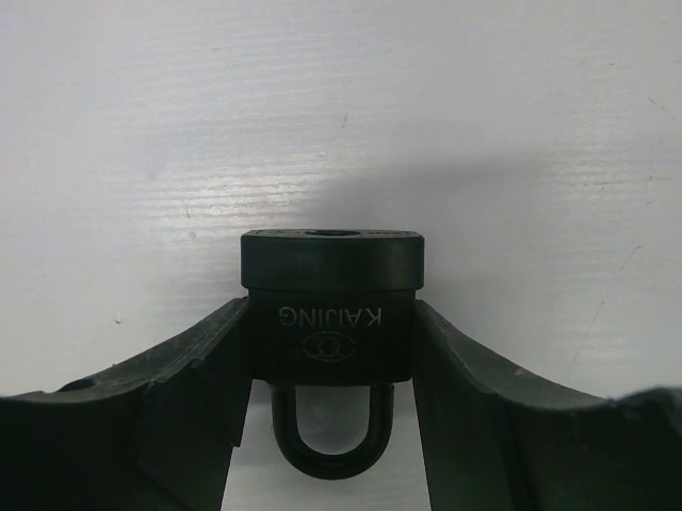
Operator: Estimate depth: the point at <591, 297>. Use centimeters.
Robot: around 15.5 cm
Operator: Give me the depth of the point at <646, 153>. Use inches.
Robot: around 5.9 in
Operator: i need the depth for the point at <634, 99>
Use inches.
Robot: around 5.9 in
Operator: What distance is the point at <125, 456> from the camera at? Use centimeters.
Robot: around 6.2 cm
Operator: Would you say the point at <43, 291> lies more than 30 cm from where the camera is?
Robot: nope
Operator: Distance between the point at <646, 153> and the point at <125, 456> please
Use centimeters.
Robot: around 18.2 cm
